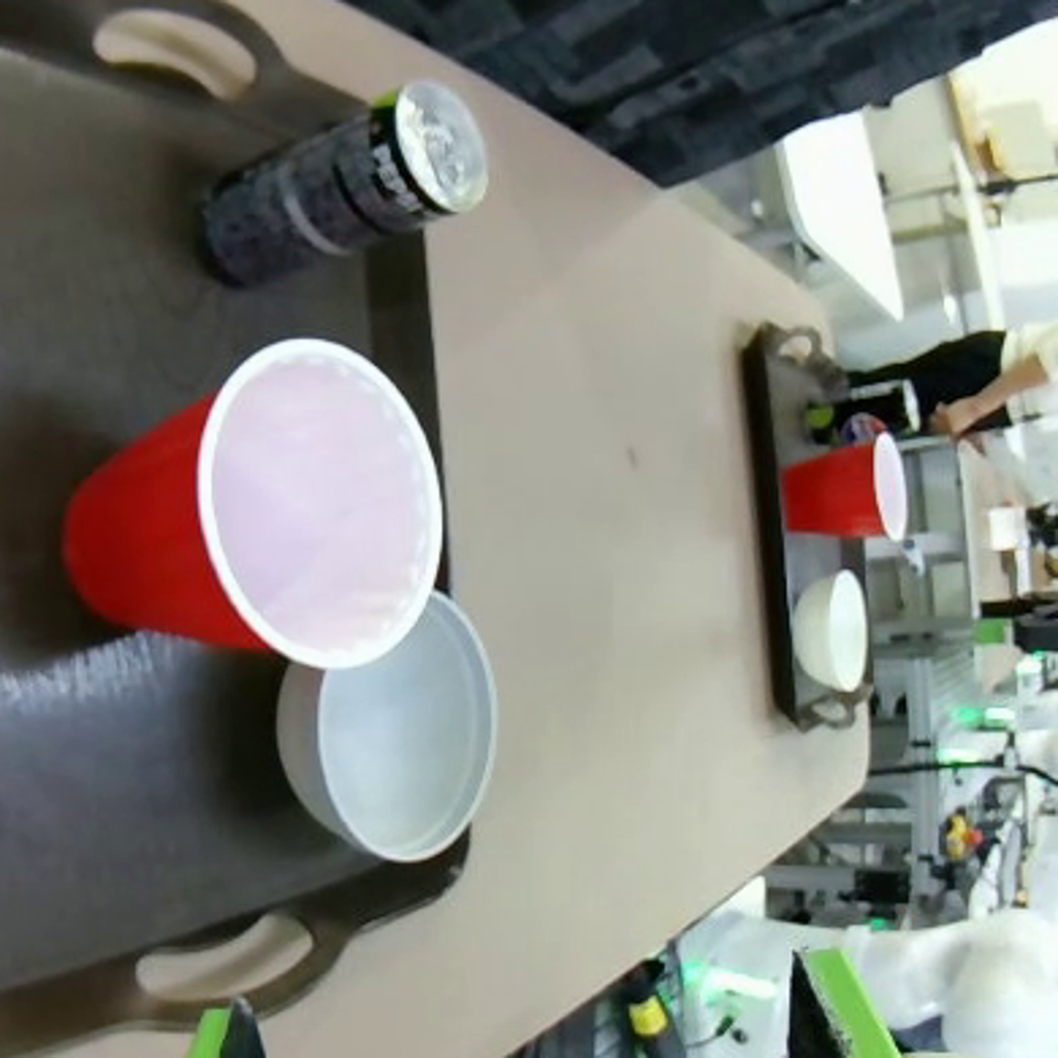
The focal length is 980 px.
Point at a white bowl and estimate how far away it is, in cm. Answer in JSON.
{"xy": [394, 731], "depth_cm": 44.7}
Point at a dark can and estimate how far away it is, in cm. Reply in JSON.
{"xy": [340, 191], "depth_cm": 36.6}
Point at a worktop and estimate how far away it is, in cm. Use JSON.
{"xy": [619, 522], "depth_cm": 68.3}
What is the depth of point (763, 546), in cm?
90.1
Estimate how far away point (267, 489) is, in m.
0.34
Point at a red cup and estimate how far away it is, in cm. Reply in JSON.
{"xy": [259, 533], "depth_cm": 34.9}
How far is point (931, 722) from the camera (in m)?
2.48
